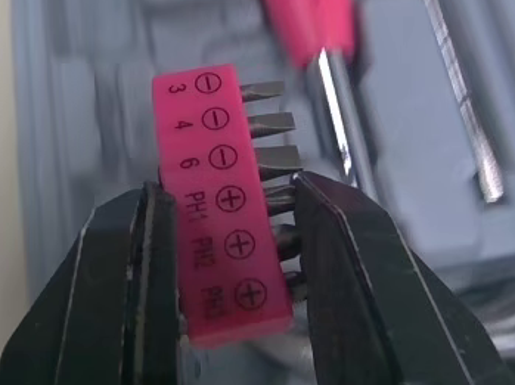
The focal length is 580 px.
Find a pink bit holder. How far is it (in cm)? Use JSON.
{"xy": [211, 151], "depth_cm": 9.8}
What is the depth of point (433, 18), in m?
0.137
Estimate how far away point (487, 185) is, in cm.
12.5
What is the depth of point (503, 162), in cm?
12.7
